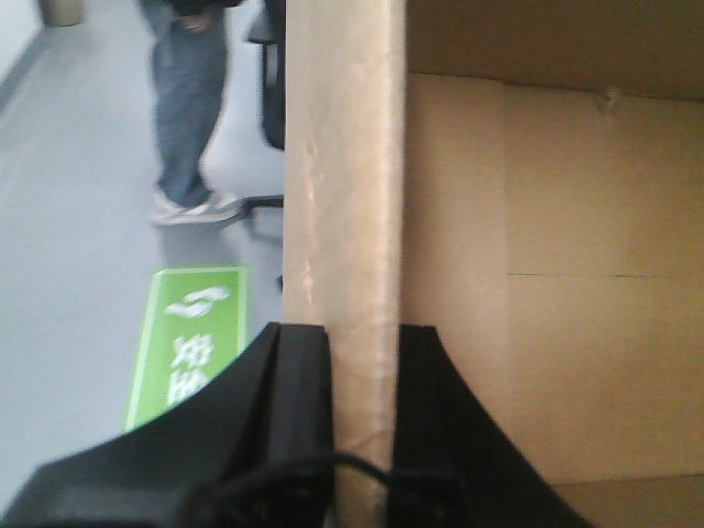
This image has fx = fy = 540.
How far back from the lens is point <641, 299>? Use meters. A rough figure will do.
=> 0.36 m.
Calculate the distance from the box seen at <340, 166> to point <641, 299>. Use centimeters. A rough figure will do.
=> 32 cm.
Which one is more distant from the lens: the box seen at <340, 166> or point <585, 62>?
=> Point <585, 62>.
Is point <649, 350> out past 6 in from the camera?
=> Yep.
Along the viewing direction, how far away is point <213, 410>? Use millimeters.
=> 79 mm.
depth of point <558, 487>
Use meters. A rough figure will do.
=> 0.32 m.
